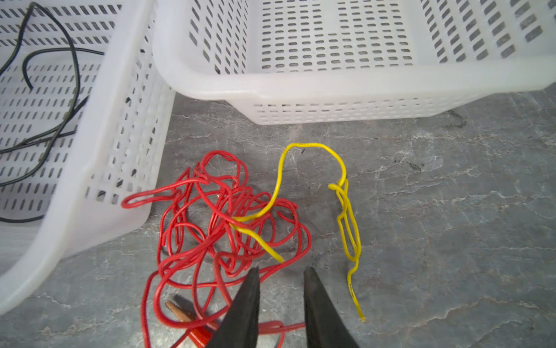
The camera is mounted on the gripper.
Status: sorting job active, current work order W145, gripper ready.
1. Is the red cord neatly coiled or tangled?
Tangled in a loose heap
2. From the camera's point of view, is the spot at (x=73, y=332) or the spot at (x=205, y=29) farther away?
the spot at (x=73, y=332)
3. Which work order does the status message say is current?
Work order W145
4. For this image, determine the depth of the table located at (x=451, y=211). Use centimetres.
about 17.5 cm
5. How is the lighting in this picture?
The scene is lit softly and fairly evenly, without harsh shadows.
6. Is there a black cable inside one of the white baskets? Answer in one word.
Yes
